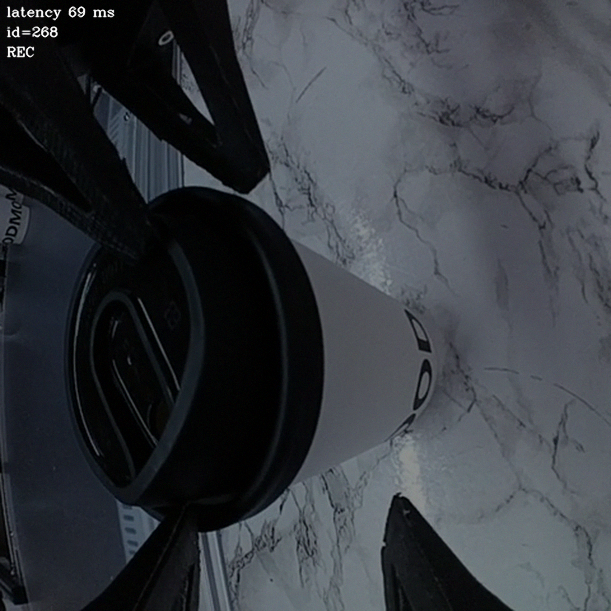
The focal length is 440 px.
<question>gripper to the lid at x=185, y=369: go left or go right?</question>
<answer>left</answer>
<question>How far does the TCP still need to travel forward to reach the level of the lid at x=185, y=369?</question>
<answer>0.7 cm</answer>
